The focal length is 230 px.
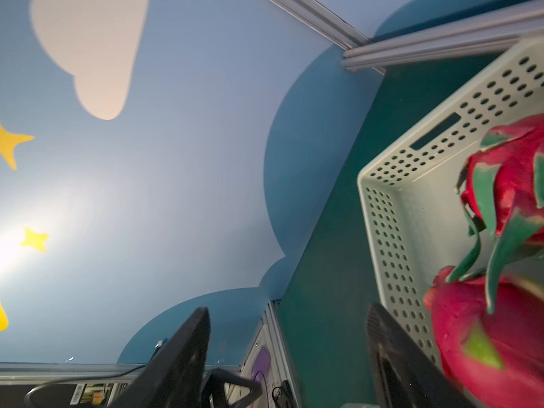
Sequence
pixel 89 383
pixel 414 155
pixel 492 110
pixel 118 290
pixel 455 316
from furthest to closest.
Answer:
pixel 89 383
pixel 118 290
pixel 414 155
pixel 492 110
pixel 455 316

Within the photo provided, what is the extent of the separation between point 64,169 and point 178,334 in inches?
21.81

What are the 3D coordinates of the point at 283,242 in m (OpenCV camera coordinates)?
(0.033, 0.103, 0.666)

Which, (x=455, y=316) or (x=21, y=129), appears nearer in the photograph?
(x=455, y=316)

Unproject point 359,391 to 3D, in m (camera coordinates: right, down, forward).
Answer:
(0.146, 0.288, 0.386)

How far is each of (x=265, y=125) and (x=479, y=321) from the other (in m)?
0.459

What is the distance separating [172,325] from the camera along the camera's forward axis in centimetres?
71.1

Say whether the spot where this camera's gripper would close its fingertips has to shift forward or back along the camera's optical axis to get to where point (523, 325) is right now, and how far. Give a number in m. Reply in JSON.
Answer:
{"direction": "forward", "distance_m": 0.074}

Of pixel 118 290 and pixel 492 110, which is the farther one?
pixel 118 290

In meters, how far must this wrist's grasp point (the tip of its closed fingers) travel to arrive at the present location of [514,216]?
0.223

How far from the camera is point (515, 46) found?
211 millimetres

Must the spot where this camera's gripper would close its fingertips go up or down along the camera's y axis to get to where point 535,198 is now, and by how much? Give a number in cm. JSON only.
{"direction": "up", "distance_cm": 5.1}

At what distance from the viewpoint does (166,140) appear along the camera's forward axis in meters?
0.485

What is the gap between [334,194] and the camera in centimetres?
57.8

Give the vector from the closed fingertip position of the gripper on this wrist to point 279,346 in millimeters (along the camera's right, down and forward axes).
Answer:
(15, 308, 533)

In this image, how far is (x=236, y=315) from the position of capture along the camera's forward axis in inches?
29.56

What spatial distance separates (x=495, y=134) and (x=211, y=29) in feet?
1.507

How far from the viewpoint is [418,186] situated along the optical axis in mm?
360

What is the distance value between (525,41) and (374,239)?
0.244 m

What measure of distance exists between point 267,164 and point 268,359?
0.520m

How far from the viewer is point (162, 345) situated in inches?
2.95

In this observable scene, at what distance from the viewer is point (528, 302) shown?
175 millimetres

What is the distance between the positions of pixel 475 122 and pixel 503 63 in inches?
2.75

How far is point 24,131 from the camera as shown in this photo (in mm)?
425

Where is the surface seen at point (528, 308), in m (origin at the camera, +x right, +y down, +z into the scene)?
(0.197, 0.075, 0.173)

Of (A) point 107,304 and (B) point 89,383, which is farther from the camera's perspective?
(B) point 89,383

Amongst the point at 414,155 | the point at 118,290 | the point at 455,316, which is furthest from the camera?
the point at 118,290
